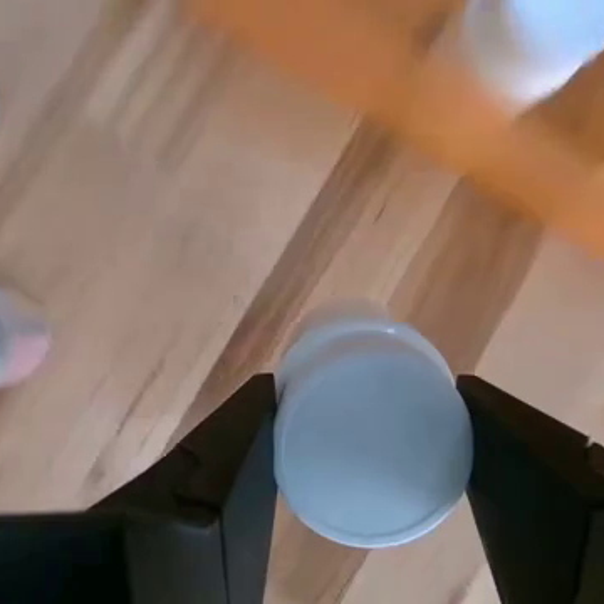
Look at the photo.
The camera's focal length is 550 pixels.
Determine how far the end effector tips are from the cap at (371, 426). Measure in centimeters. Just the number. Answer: 1.9
